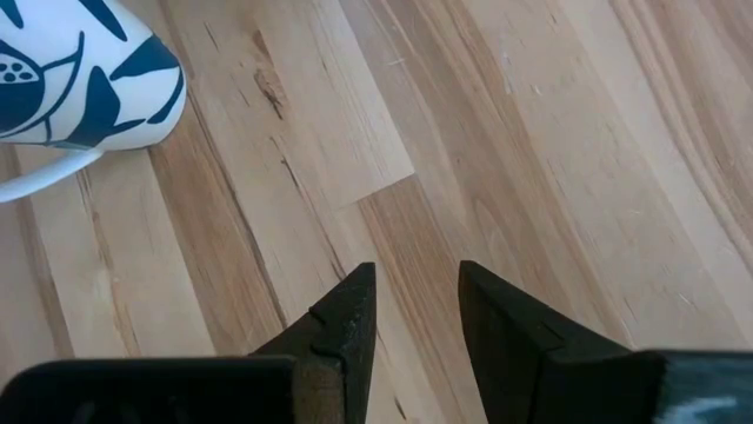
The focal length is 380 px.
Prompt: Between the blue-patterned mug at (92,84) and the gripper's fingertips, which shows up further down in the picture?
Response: the gripper's fingertips

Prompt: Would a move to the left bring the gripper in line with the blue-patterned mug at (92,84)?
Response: yes

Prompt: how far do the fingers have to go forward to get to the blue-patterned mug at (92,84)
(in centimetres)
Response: approximately 6.4 cm

